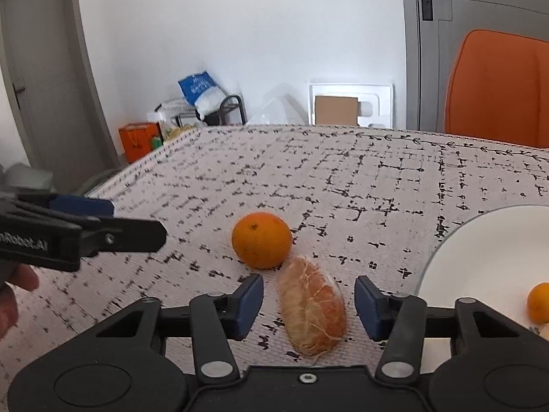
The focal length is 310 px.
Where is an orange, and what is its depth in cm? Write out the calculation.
Location: (261, 239)
Edge pixels: (241, 219), (282, 261)
Size in the image = √((282 - 241)² + (261 - 219)²) = 59 px
True size ≈ 4.1 cm
Depth = focal length × true size / size in the image = 310 × 4.1 / 59 = 21.5 cm
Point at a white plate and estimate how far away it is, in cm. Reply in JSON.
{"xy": [504, 252], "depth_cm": 17.1}
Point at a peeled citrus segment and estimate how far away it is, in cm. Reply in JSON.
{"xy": [311, 302], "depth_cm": 16.9}
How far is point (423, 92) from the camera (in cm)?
141.7
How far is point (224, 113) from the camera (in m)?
1.742
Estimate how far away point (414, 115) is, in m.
1.505
